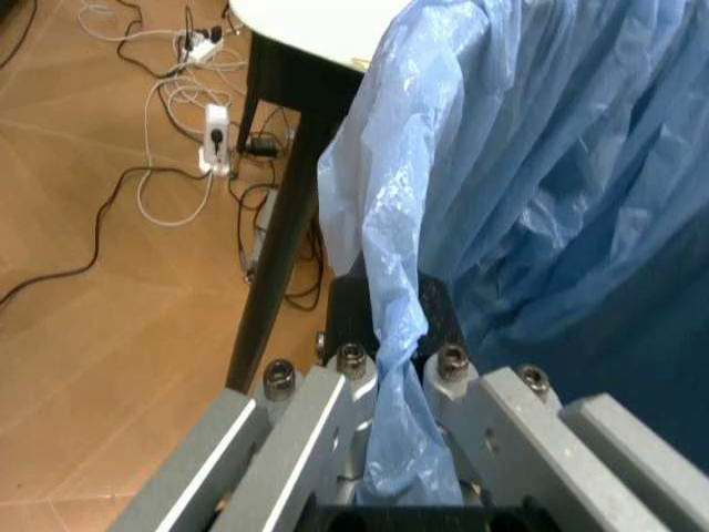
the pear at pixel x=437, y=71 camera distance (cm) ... pear not found
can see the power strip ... yes
